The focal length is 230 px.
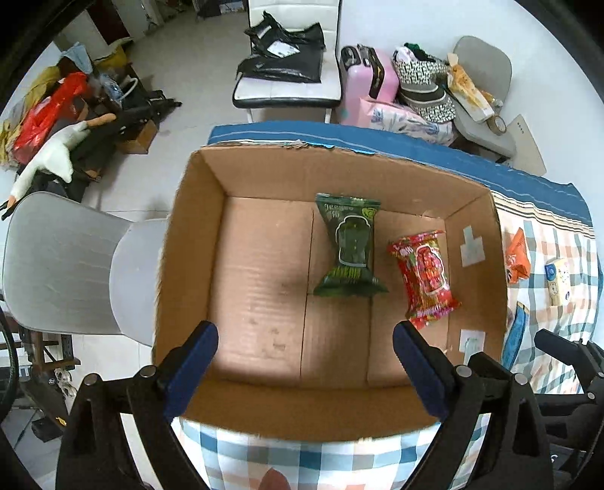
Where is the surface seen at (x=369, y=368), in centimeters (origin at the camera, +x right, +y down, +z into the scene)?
(7.9, 13.5, 25.1)

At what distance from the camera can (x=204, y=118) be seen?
3.850 ft

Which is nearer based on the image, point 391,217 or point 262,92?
point 391,217

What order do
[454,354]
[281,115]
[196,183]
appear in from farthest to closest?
[281,115], [454,354], [196,183]

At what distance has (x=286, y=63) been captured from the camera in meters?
0.674

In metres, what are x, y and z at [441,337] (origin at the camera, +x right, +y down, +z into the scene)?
(0.184, 0.109, 0.259)

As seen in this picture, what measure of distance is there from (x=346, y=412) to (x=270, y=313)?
0.141 m

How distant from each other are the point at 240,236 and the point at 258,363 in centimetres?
15.6

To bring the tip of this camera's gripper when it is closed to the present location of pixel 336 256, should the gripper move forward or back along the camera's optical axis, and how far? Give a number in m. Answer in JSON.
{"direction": "forward", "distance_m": 0.109}

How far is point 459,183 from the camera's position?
20.5 centimetres

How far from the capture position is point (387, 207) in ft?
0.934

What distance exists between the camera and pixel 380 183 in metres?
0.235

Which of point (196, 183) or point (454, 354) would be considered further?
point (454, 354)

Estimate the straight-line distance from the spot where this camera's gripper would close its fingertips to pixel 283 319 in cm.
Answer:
13.9

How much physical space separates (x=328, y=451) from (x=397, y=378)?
138 mm

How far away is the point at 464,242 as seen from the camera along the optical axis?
0.820 feet

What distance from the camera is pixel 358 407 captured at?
0.639 feet

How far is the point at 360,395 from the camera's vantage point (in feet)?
0.741

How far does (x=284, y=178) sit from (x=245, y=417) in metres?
0.242

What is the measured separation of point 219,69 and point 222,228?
6.062 feet

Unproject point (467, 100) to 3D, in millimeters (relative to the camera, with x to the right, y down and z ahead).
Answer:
(737, -708, 662)

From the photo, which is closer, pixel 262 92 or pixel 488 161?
pixel 488 161

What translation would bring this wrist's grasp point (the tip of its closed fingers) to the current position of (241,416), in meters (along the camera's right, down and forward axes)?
(-0.055, 0.106, 0.034)

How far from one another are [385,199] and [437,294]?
5.18 inches

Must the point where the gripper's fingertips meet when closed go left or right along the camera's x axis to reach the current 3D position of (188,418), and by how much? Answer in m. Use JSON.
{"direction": "left", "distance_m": 0.095}

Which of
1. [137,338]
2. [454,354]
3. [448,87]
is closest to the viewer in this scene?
[454,354]

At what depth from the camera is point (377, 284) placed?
0.800ft
